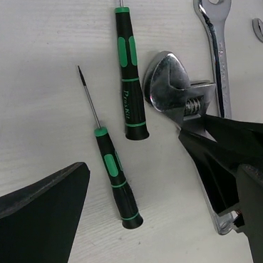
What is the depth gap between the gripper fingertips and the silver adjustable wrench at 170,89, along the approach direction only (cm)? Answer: 9.2
